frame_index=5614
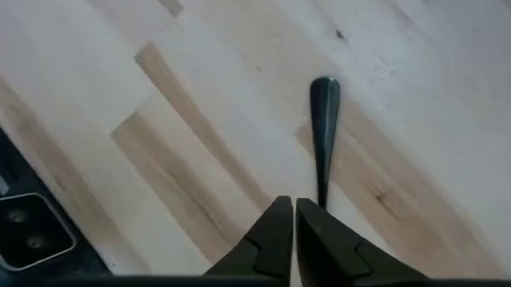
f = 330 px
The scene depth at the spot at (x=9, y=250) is sixteen centimetres.
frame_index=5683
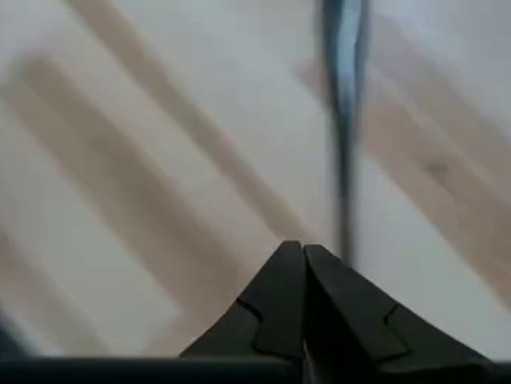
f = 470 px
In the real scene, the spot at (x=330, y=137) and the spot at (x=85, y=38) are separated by ten centimetres, point to point.
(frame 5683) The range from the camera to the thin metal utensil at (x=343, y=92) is seventeen centimetres.
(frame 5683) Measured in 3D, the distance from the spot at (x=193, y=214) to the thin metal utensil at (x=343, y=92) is seven centimetres.
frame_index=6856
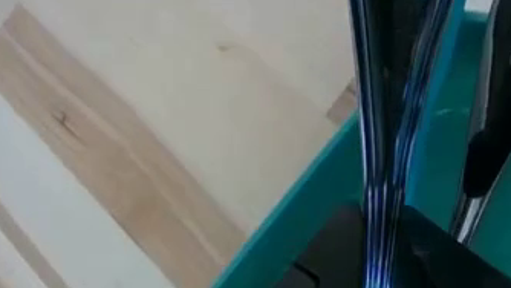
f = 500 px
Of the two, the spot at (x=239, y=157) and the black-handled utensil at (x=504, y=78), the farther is the spot at (x=239, y=157).
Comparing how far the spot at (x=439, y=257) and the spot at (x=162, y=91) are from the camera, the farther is the spot at (x=162, y=91).
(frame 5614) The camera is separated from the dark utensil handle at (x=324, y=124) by eighteen centimetres.
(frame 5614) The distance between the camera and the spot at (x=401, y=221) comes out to eighteen centimetres.
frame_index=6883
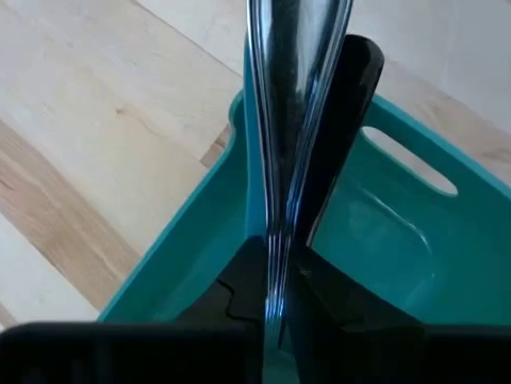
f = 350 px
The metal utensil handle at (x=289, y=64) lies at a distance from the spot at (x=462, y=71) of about eleven centimetres.
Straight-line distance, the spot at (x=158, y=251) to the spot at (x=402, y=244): ten centimetres.
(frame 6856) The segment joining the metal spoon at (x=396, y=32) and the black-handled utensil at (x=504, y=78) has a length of three centimetres.
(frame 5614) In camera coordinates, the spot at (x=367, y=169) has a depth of eighteen centimetres.
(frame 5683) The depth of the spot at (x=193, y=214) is seventeen centimetres.
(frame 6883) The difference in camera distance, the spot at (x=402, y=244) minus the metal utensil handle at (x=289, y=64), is seven centimetres.
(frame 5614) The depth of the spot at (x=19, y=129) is twenty-one centimetres.
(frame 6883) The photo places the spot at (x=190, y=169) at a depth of seventeen centimetres.
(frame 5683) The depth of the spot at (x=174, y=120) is seventeen centimetres.
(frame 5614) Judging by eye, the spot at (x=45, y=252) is seventeen centimetres from the camera.
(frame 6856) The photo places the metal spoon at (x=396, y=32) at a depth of eight centimetres.
